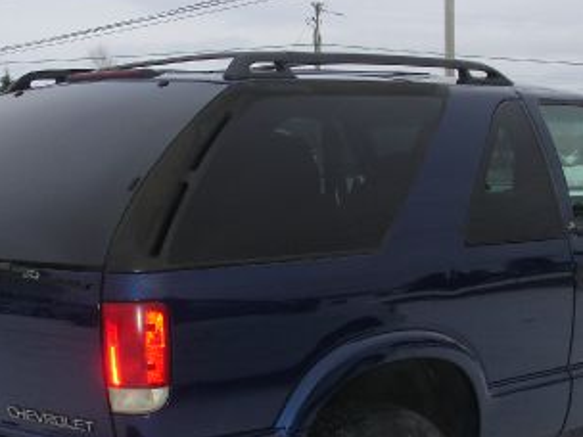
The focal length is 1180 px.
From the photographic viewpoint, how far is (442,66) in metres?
4.33

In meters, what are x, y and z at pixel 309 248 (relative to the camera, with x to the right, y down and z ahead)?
(0.05, 0.09, 3.41)

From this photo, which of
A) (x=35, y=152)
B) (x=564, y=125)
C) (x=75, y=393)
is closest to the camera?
(x=75, y=393)

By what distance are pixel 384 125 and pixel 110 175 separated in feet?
3.33

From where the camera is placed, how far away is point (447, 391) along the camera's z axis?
396 centimetres

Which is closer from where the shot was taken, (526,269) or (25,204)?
(25,204)

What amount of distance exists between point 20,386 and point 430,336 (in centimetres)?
126

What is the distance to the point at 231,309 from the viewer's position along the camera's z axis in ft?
10.3

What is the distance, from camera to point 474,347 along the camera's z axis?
12.6 ft

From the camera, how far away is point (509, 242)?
13.3 ft

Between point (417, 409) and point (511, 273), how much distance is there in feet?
1.84

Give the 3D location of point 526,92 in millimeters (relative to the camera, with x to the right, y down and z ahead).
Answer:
(869, -463, 4445)

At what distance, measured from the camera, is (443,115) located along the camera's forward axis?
13.3 ft

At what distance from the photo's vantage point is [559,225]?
4.31 m

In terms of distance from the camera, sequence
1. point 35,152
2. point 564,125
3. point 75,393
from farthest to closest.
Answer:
1. point 564,125
2. point 35,152
3. point 75,393

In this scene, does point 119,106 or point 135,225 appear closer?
point 135,225

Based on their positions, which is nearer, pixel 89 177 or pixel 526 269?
pixel 89 177

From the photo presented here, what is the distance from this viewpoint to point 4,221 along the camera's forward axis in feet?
11.2

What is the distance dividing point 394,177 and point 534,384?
3.05 ft

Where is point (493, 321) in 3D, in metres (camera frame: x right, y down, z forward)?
(0.67, 0.34, 3.93)

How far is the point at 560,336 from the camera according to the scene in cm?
423

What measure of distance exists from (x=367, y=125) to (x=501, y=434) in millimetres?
1149

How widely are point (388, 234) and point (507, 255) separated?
1.90 ft
